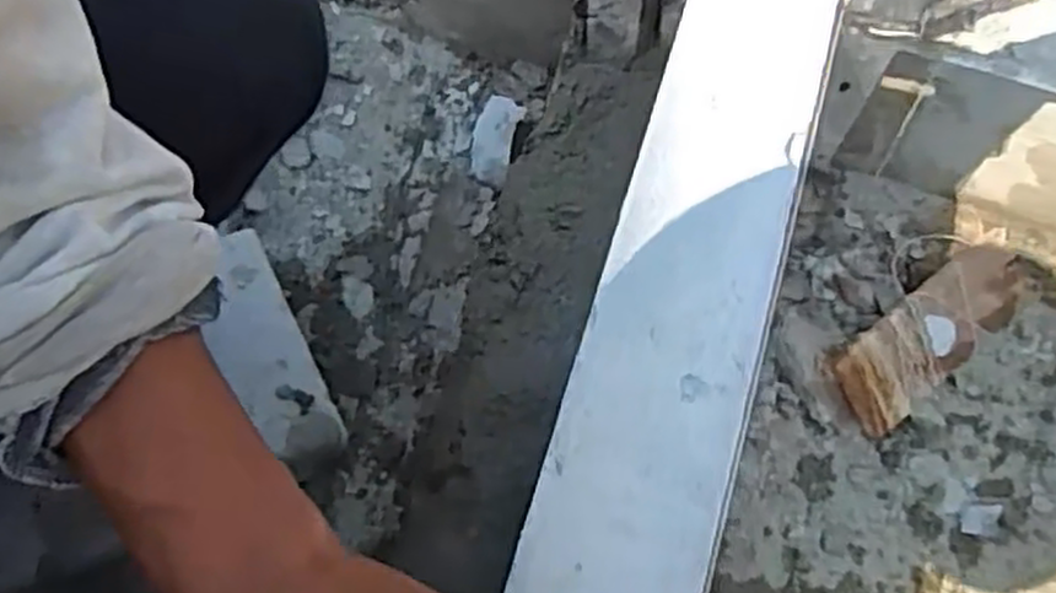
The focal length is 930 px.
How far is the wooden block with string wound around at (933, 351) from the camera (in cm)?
74.6
